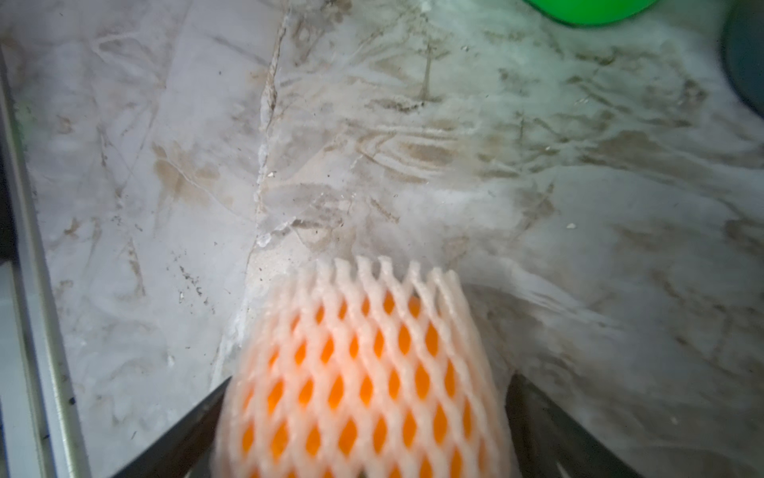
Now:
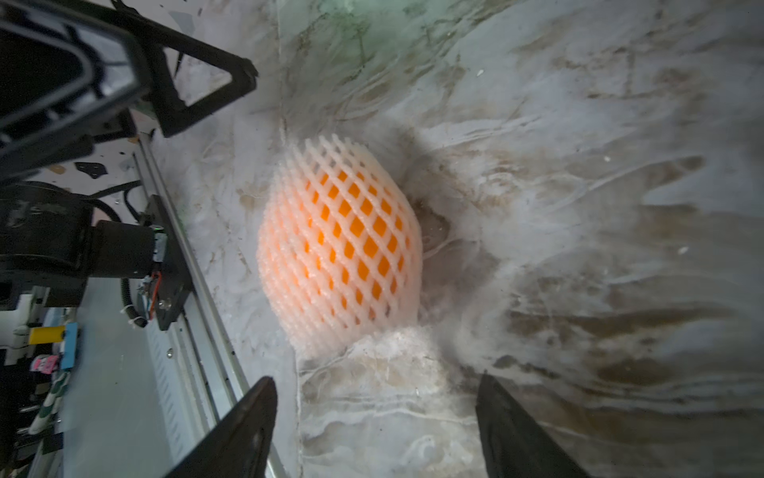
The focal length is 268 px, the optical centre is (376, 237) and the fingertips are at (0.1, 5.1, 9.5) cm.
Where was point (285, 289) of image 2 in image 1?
out of view
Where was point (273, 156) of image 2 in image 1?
[239, 136]
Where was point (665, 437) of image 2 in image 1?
out of view
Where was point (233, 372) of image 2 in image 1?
[64, 436]
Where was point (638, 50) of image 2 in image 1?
[735, 320]
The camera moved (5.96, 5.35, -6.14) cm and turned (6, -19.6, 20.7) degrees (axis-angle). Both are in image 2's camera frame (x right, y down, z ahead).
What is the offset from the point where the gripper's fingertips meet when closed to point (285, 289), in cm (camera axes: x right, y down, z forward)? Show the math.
Match in image 1: out of view, so can't triangulate
Depth by eye ≈ 11.5 cm
Right of the camera = (x - centre x) × depth / focal length = (285 - 376) × 11.5 / 268 = -3.9 cm
Down from the camera = (y - centre y) × depth / focal length = (289 - 237) × 11.5 / 268 = 2.2 cm
Offset = (right, down, depth) - fingertips = (-3.9, 2.2, 11.5) - (0.1, 5.1, 9.5) = (-4.0, -2.9, 2.0) cm
Would closing now pinch that exact spot? no
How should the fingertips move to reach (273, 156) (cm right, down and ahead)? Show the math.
Match in image 1: (239, 136)
Lens distortion: small
Without the rotation = (239, 136) rotated by (-6, 19.6, -20.7) degrees = (323, 208)
Shift in y = 208 - 156 = 52 px
Pixels from centre = 208 - 237 = -29 px
Depth = (focal length × move down - pixels from centre × move ahead) / shift = (268 × 5.35 - (-29) × (-6.14)) / 52 = (1433.8 - 178.06) / 52 = 1255.74 / 52 = 24.1 cm
Right of the camera ≈ -9.2 cm
Down from the camera ≈ -6.7 cm
Offset = (right, down, depth) - fingertips = (-9.2, -6.7, 24.1) - (0.1, 5.1, 9.5) = (-9.3, -11.8, 14.6) cm
Would closing now pinch that exact spot? no
